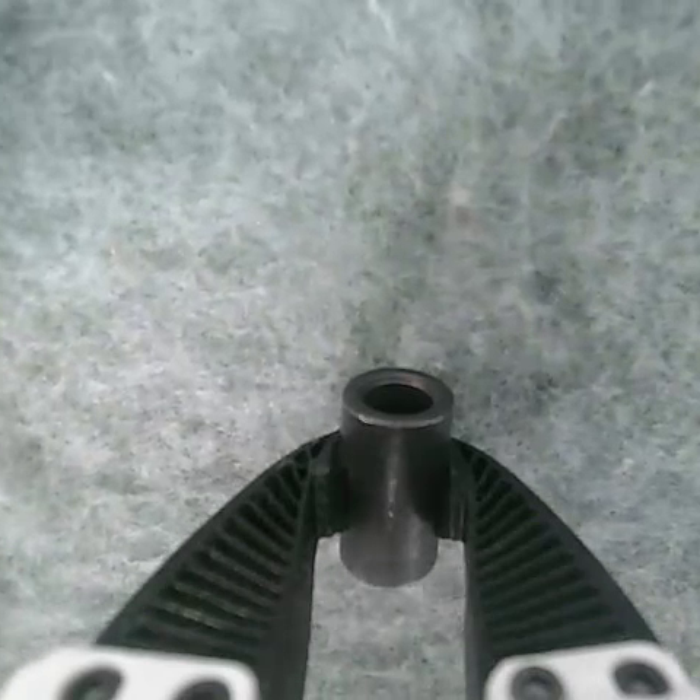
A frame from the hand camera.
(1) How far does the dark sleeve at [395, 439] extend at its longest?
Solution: 3.9 centimetres.
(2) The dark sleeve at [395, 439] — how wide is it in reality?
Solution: 2.1 centimetres.
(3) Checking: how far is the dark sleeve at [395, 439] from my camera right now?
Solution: 10.6 centimetres.
